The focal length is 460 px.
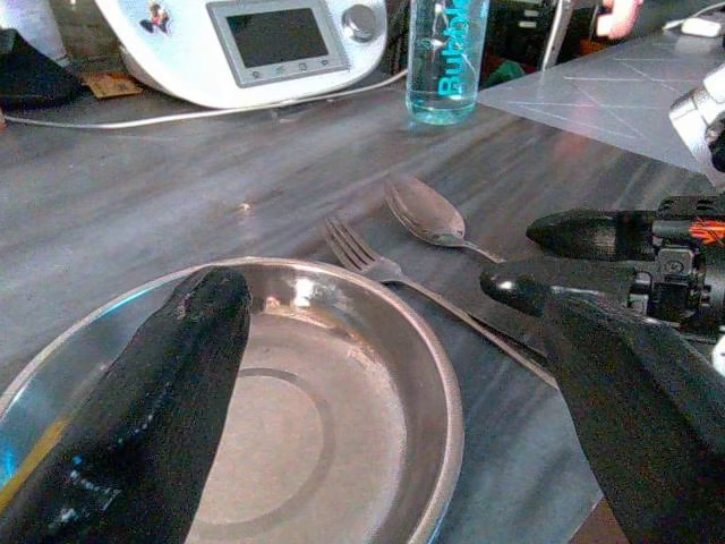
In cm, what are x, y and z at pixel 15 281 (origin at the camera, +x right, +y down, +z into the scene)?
(-19.3, 0.6, 24.9)

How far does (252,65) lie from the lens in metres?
0.424

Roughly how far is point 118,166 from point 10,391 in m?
0.247

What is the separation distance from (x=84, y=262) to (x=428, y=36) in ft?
1.062

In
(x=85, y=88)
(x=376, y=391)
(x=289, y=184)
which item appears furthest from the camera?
(x=85, y=88)

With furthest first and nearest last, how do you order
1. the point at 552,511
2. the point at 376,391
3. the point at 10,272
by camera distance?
the point at 10,272, the point at 376,391, the point at 552,511

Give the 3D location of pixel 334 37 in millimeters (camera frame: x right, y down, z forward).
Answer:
(-32, -241, 469)

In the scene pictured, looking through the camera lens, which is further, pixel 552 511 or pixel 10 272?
pixel 10 272

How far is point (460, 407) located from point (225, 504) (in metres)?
0.087

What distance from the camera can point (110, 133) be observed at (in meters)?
0.403

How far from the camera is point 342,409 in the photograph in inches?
7.18

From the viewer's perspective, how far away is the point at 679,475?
0.061m

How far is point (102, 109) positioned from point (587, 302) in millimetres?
496

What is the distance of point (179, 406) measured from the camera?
65 mm

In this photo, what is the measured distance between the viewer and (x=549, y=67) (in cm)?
61.9

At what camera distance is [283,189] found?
33.1 centimetres

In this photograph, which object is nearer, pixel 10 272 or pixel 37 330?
pixel 37 330

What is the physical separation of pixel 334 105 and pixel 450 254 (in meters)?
0.260

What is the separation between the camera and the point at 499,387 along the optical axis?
19.8 centimetres

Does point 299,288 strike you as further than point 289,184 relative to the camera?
No

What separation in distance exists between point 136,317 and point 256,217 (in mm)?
124

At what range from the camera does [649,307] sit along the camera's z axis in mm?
178

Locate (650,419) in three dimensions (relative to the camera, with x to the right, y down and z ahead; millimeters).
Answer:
(42, 22, 66)
